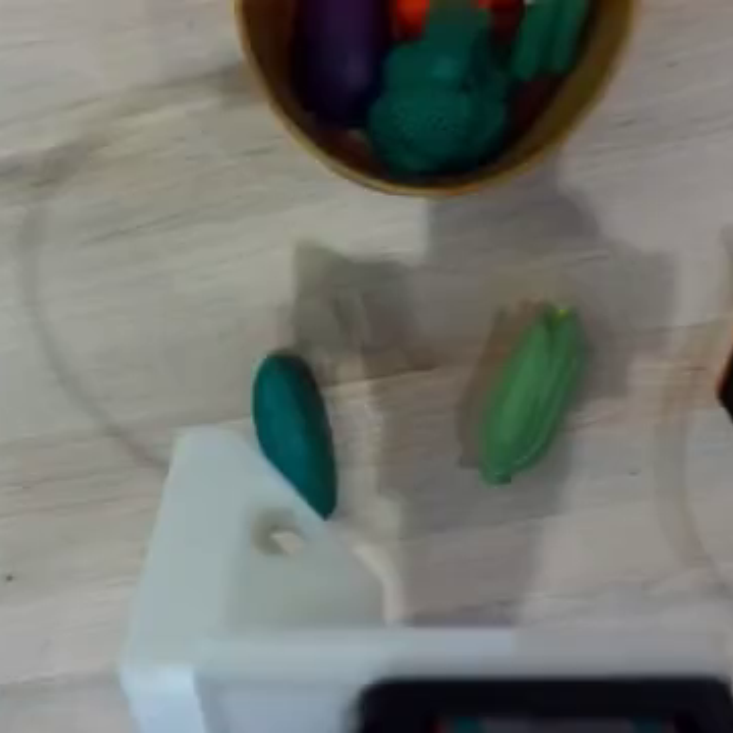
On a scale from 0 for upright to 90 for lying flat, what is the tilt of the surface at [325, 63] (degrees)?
71
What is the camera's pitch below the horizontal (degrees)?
83
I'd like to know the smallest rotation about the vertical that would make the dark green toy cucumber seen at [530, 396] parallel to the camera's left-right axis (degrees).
62
